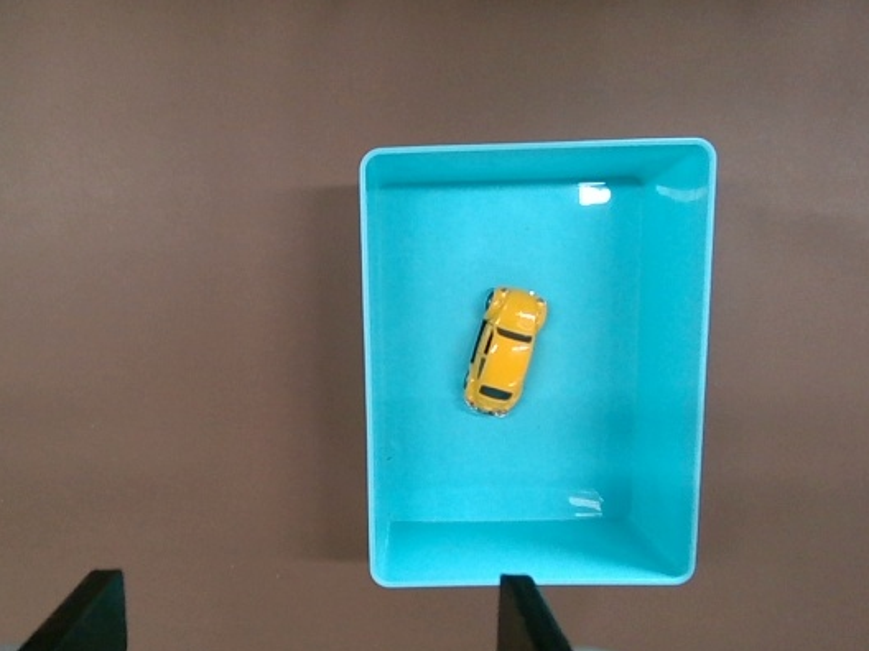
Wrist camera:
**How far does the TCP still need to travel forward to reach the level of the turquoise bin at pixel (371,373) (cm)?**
29.2 centimeters.

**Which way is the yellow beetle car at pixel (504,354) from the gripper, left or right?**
Right.

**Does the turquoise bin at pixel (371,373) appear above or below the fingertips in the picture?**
Above.

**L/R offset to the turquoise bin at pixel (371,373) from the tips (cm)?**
Right by 2.2 centimeters.

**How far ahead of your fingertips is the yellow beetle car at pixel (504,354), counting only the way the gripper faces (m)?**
0.353 meters.

